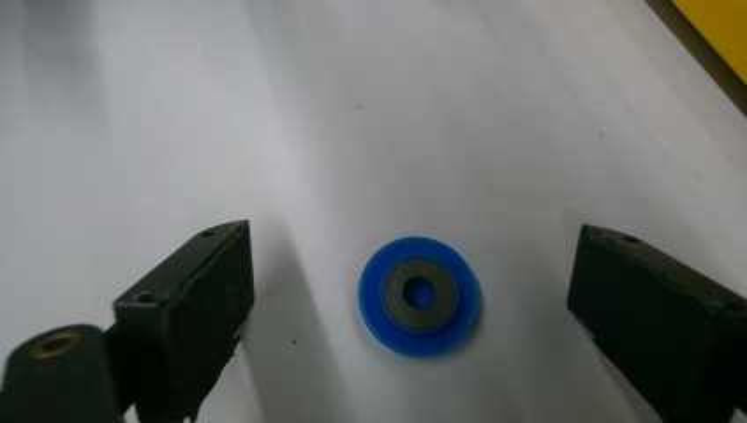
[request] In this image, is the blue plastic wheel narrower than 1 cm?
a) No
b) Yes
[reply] a
